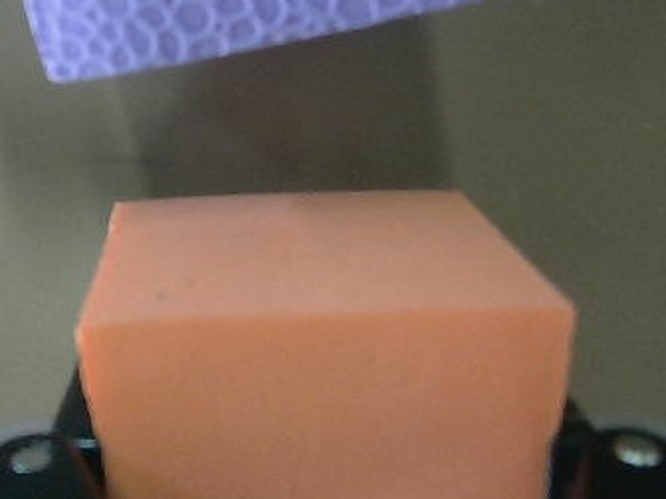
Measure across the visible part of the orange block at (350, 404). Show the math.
Physical span: about 6.0 cm
Edge pixels: (90, 404), (561, 404)
Span in the image = 561 - 90 = 471 px
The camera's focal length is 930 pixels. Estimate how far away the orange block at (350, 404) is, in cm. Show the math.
Distance from the camera = focal length * physical span / span in the image = 930 * 6.0 / 471 = 11.8 cm
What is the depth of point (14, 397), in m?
0.201
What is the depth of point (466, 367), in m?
0.117
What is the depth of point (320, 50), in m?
0.186
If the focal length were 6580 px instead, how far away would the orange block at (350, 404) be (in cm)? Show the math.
Distance from the camera = focal length * physical span / span in the image = 6580 * 6.0 / 471 = 83.8 cm
